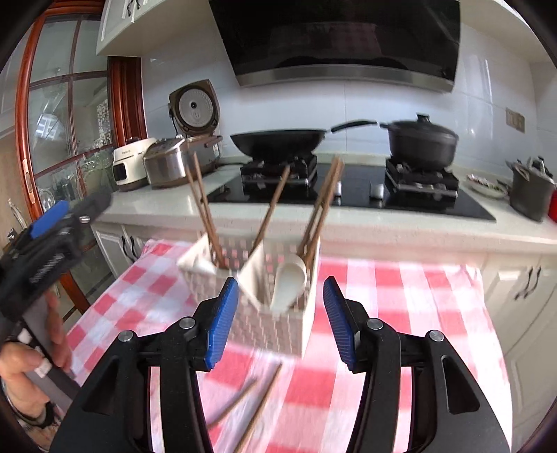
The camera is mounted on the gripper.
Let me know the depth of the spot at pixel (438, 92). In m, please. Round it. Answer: 0.60 m
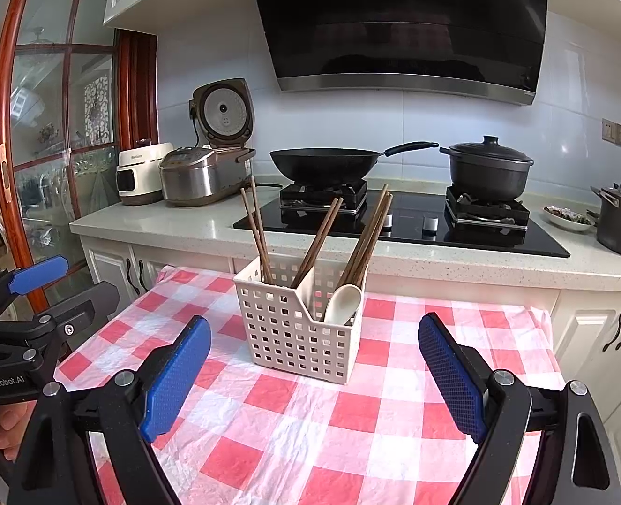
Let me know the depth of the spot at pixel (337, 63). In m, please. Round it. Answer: 0.80 m
